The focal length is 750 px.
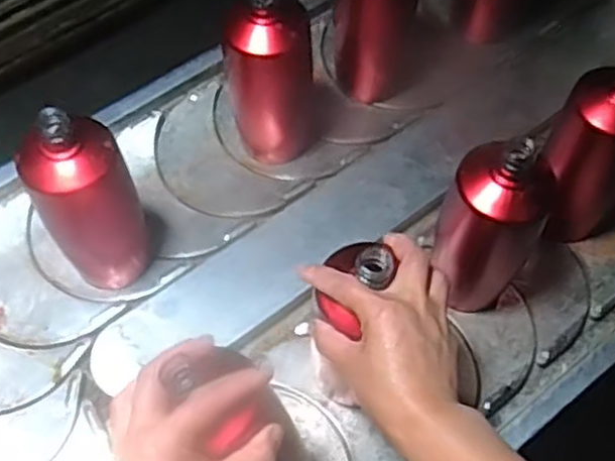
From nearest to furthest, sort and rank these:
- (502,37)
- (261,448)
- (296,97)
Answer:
(261,448) < (296,97) < (502,37)

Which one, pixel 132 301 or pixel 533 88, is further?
pixel 533 88

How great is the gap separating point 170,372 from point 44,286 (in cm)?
33.5

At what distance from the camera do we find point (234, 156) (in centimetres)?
81.8

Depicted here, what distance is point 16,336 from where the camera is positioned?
2.318ft

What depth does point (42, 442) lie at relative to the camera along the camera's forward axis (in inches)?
25.80

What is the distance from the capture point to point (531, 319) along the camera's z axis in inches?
28.25

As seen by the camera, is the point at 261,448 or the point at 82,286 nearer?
the point at 261,448

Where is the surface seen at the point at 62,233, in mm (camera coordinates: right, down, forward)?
(-215, 3, 664)

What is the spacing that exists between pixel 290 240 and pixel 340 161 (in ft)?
0.37

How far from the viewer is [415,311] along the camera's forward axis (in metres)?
0.50

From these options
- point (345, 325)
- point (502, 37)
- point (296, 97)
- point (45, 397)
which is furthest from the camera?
point (502, 37)

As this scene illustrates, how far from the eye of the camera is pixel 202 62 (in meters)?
0.87

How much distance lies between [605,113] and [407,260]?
0.24 m

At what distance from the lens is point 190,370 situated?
0.46 m

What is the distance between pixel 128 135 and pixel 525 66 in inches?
17.35

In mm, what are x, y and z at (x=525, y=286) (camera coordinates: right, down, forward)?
(214, 56, 735)

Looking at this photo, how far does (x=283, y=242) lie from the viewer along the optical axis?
2.464ft

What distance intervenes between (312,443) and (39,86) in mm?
1376

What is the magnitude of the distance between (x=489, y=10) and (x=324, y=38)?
187mm

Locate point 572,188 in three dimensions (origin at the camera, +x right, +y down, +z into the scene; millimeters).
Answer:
(243, -38, 696)

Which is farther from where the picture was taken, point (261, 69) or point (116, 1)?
point (116, 1)

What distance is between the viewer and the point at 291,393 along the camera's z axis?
26.68 inches
